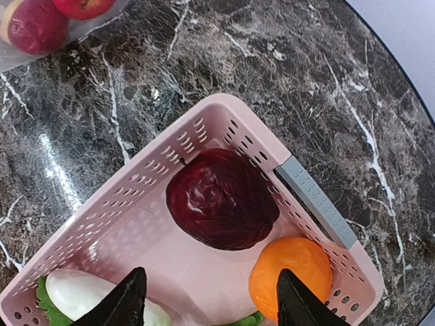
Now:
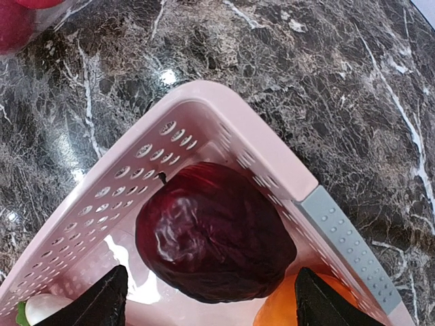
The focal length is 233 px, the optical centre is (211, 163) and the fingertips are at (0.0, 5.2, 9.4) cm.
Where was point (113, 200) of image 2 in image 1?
[149, 174]
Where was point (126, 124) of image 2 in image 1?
[147, 124]
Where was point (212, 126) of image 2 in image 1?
[222, 125]
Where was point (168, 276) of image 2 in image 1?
[194, 223]
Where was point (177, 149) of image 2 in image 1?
[195, 140]
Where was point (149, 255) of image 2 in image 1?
[180, 209]
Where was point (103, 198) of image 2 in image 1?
[146, 170]
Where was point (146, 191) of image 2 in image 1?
[167, 173]
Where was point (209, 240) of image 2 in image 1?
[224, 193]
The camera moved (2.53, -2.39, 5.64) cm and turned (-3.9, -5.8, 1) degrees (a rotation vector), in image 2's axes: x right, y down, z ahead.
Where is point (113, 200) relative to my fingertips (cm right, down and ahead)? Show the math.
Match in image 1: (149, 174)
Lens distortion: too large to triangulate
Estimated depth: about 12.1 cm
Right of the camera: about -5.5 cm
Down from the camera: about 2.0 cm
Offset = (right, down, depth) - fingertips = (-5.5, 2.0, 12.1) - (0.0, 5.2, 9.4) = (-5.5, -3.2, 2.7) cm
Between the fingers? no
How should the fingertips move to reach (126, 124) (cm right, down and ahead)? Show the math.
Match in image 1: (147, 124)
Lens distortion: small
With the camera's turn undone = (147, 124) rotated by (3.9, 5.8, -1) degrees = (170, 109)
Shift in x = 170 - 126 = 44 px
Pixels from centre = 170 - 211 = -41 px
Depth = (focal length * move right - pixels from centre * move ahead) / shift = (233 * 2.53 - (-41) * 5.64) / 44 = (589.49 - (-231.24)) / 44 = 820.73 / 44 = 18.7 cm
Right of the camera: about -7.2 cm
Down from the camera: about -3.3 cm
Offset = (right, down, depth) - fingertips = (-7.2, -3.3, 18.7) - (0.0, 5.2, 9.4) = (-7.2, -8.5, 9.3) cm
Between the fingers? no
